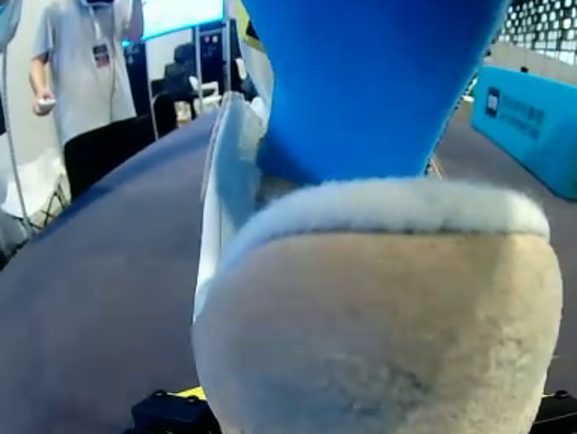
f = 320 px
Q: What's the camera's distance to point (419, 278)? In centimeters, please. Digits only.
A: 4.1
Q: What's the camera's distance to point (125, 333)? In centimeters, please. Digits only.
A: 16.9
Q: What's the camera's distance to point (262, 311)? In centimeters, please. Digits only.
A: 4.7
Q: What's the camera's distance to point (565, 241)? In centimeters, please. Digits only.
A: 20.0
